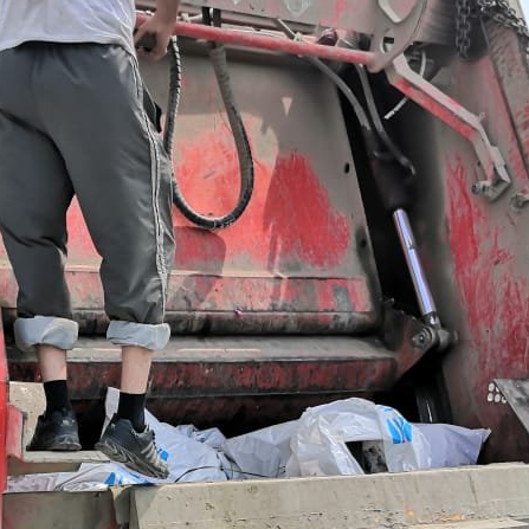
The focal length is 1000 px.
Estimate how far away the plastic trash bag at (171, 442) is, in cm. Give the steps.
Opposite edges: (113, 472), (233, 472)
True span ≈ 36.0 cm
Apparent span = 233 − 113 = 120 px
Distance = focal length × true span ÷ apparent span = 1000 × 36.0 ÷ 120 = 300.0 cm
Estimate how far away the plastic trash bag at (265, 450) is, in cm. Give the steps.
Opposite edges: (223, 450), (291, 450)
True span ≈ 20.7 cm
Apparent span = 291 − 223 = 68 px
Distance = focal length × true span ÷ apparent span = 1000 × 20.7 ÷ 68 = 304.4 cm
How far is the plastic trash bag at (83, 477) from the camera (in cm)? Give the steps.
Opposite edges: (10, 492), (156, 482)
True span ≈ 36.5 cm
Apparent span = √((156 − 10)² + (492 − 482)²) = 146 px
Distance = focal length × true span ÷ apparent span = 1000 × 36.5 ÷ 146 = 250.0 cm
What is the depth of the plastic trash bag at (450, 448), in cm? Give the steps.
Opposite edges: (416, 434), (489, 432)
True span ≈ 22.8 cm
Apparent span = √((489 − 416)² + (434 − 432)²) = 73 px
Distance = focal length × true span ÷ apparent span = 1000 × 22.8 ÷ 73 = 312.3 cm
